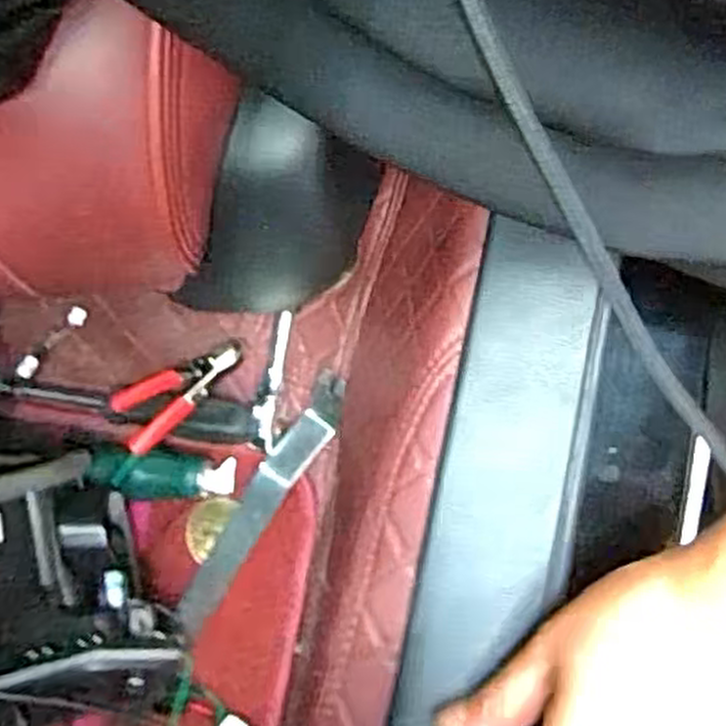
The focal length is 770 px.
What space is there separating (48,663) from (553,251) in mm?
308

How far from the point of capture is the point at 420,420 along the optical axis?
37.2 centimetres

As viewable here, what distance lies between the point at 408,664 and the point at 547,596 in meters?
0.067

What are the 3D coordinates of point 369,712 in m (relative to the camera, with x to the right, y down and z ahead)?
(0.010, 0.149, 0.373)

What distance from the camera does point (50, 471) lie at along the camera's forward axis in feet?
1.447

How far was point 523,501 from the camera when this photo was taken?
0.355 meters

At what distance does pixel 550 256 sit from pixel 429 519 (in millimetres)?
133

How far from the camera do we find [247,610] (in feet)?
1.601

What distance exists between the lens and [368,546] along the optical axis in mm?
380

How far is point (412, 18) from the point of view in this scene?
0.195 m

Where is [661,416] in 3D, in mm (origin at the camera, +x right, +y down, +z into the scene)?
(151, 25, 372)

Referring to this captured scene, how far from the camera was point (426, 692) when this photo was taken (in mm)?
356

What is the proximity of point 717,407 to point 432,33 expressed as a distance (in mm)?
249

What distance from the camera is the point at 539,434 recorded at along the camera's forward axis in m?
0.356

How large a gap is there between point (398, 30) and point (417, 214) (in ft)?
0.727

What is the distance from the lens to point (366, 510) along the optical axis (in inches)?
15.32

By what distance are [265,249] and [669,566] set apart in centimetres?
23.3

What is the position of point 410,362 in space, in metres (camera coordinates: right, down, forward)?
(0.028, -0.004, 0.388)
